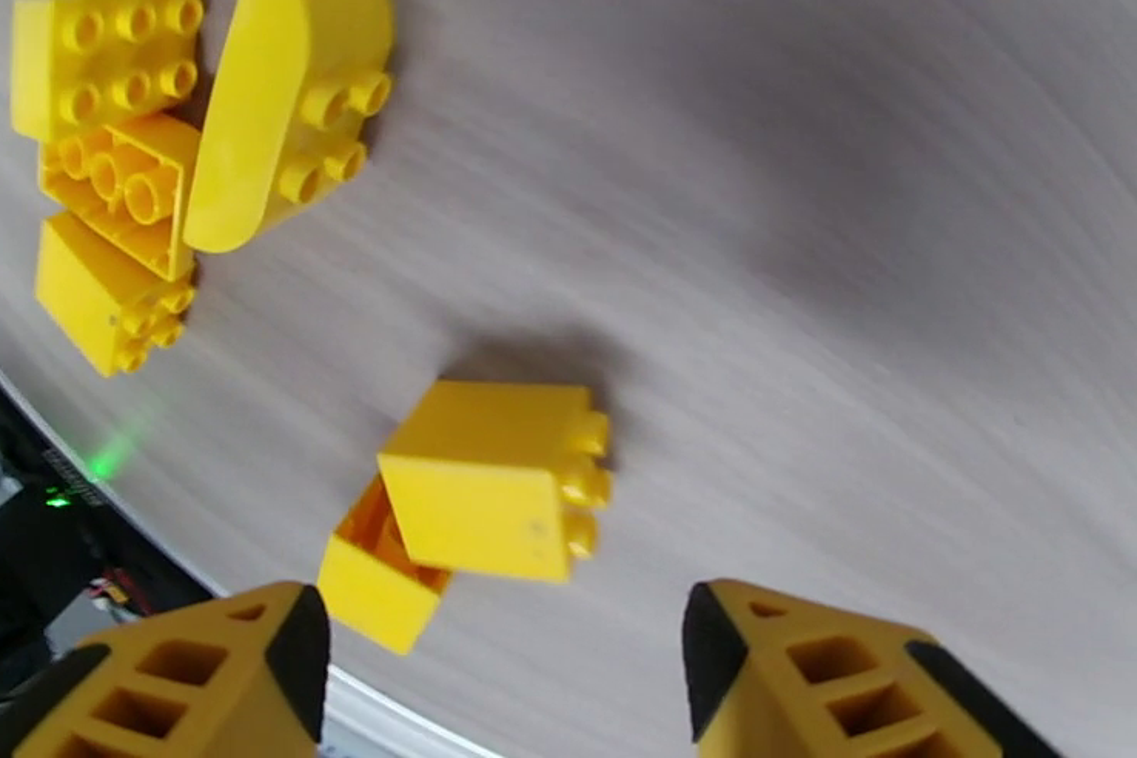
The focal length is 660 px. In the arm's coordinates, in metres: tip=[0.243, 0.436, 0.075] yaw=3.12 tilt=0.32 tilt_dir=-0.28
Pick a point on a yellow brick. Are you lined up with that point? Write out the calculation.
Yellow brick: pixel (492, 473)
Where the gripper would land: (590, 470)
Offset right in the picture: about -0.018 m
Offset up in the picture: about 0.002 m
Picture right, in the arm's axes = (cos(yaw), sin(yaw)) = (cos(3.12), sin(3.12)) = (-1.000, 0.022)
Picture up, in the arm's axes = (-sin(yaw), cos(yaw)) = (-0.022, -1.000)
Move = offset right * picture right + offset up * picture up = -0.018 * (-1.000, 0.022) + 0.002 * (-0.022, -1.000) = (0.018, -0.002) m
New position = tip + move = (0.243, 0.436) + (0.018, -0.002) = (0.261, 0.434) m
Distance to move = sqrt(0.018^2 + (-0.002)^2) = 0.018 m
Lined up (within 0.02 m)? 0.018 < 0.02, so yes
